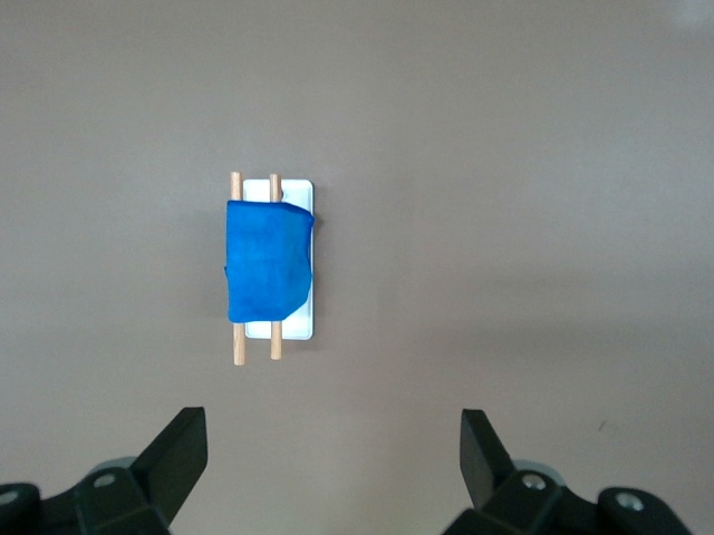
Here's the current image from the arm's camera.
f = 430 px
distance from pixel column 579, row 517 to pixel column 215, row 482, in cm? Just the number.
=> 72.8
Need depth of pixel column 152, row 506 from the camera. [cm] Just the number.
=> 9.0
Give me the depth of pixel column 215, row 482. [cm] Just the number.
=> 70.4
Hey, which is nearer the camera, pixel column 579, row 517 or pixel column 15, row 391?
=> pixel column 579, row 517
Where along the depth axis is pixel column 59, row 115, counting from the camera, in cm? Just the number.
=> 66.1
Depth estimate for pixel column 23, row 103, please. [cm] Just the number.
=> 66.3
